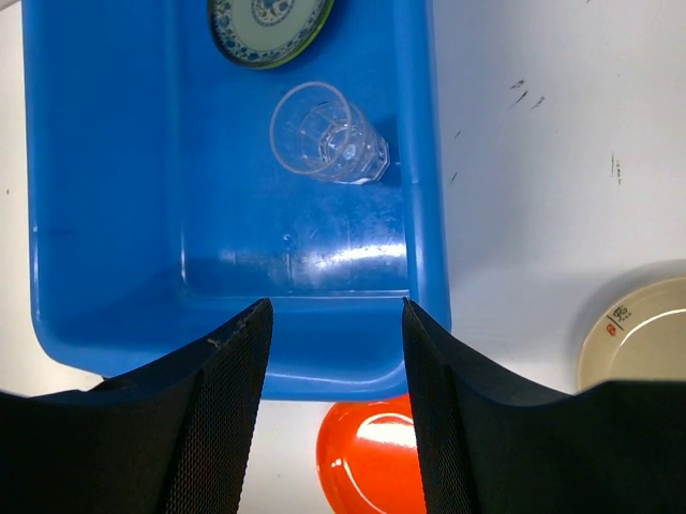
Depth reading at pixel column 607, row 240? ~12.2 inches.
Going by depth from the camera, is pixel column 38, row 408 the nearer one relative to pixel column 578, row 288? Yes.
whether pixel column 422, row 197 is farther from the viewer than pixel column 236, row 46 No.
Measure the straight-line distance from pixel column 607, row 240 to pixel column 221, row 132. ~15.3 inches.
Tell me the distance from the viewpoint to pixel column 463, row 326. ~14.0 inches.
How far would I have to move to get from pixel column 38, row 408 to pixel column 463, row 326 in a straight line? ~13.4 inches.
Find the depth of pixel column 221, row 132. ~18.3 inches.
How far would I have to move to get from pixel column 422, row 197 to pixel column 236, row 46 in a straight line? ~12.5 inches.
